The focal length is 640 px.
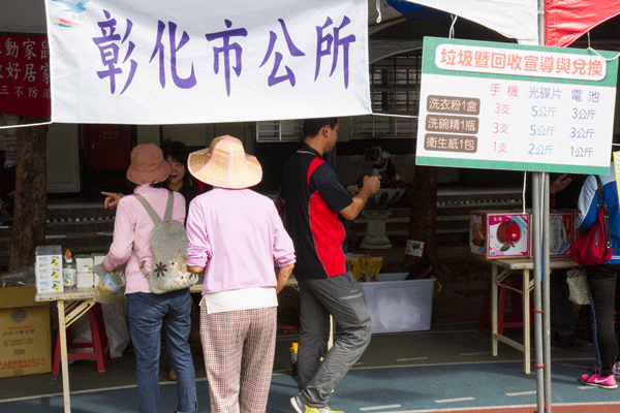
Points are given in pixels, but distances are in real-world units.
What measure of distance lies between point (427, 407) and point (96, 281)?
2.30m

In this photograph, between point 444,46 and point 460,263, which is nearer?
point 444,46

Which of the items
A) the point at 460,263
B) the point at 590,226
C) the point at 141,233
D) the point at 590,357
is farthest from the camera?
the point at 460,263

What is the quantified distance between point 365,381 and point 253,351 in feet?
5.67

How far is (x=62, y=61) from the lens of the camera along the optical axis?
277cm

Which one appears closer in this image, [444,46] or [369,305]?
[444,46]

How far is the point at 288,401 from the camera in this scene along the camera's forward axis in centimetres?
423

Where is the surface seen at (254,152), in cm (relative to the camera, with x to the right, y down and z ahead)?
(-122, -120, 1402)

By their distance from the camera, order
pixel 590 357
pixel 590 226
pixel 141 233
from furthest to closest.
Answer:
pixel 590 357 → pixel 590 226 → pixel 141 233

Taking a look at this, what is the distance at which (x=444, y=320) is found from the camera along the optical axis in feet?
20.4

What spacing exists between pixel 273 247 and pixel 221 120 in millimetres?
690

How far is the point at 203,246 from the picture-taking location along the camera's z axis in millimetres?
2955

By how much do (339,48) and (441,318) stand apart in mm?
3947

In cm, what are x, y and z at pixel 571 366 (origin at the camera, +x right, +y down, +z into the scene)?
(199, 121, 482)

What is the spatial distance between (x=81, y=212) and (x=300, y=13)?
29.1ft

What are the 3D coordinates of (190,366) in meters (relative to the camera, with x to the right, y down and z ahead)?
(-0.69, 0.92, 3.68)

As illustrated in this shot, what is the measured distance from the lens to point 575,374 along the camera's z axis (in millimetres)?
4637

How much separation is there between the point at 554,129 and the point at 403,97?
12522 millimetres

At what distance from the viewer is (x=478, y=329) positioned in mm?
5852

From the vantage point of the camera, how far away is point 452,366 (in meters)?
4.85

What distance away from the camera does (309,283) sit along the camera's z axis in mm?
3762

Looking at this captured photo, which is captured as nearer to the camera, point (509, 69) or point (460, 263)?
point (509, 69)

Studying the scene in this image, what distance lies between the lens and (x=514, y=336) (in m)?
5.55
